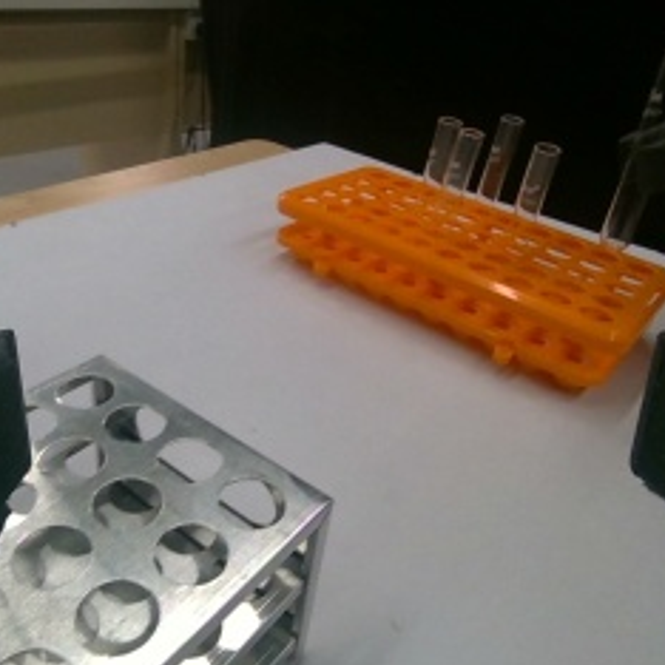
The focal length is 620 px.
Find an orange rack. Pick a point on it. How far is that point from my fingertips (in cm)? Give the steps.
Where the fingertips would meet: pixel (318, 352), depth ≈ 11.2 cm
Orange rack: pixel (521, 288), depth ≈ 35.4 cm
Ahead = object depth - fingertip depth = 35.4 - 11.2 = 24.2 cm
Right of the fingertips ≈ 13.8 cm
Down from the fingertips ≈ -3.3 cm
Total distance = sqrt(ahead^2 + right^2 + down^2) = sqrt(24.2^2 + 13.8^2 + (-3.3)^2) = 28.1 cm
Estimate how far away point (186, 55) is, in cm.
180.4
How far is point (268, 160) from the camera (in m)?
0.653
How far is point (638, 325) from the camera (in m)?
0.332
